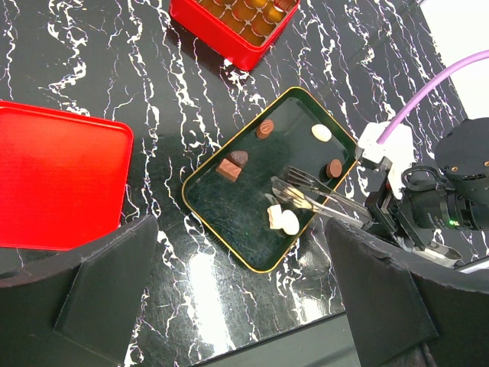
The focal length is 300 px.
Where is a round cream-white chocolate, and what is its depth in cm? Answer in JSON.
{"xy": [322, 133], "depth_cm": 55.1}
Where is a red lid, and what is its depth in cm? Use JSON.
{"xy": [65, 160], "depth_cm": 40.0}
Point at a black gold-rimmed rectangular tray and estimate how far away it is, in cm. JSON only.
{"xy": [231, 208], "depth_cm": 45.9}
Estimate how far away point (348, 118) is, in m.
0.601
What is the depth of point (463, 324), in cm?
6.3
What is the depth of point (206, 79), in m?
0.514
